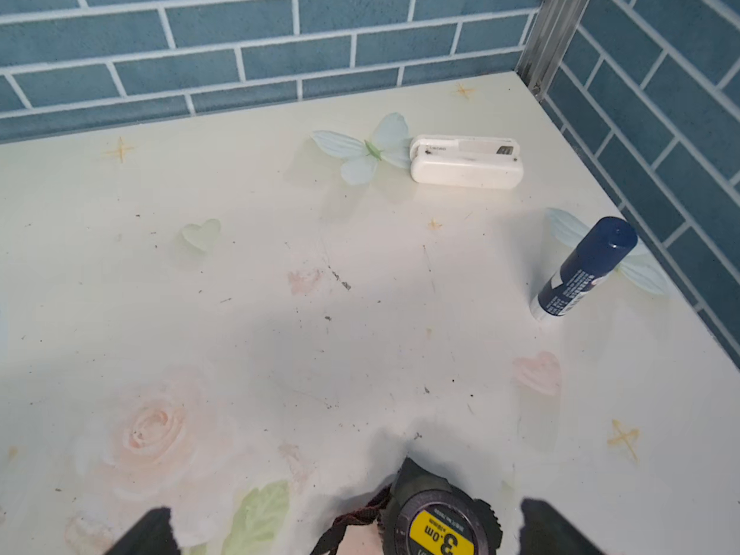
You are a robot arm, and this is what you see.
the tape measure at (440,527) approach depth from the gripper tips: 8.1 cm
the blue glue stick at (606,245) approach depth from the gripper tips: 17.8 cm
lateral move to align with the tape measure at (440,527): 5.5 cm to the right
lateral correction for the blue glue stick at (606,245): right
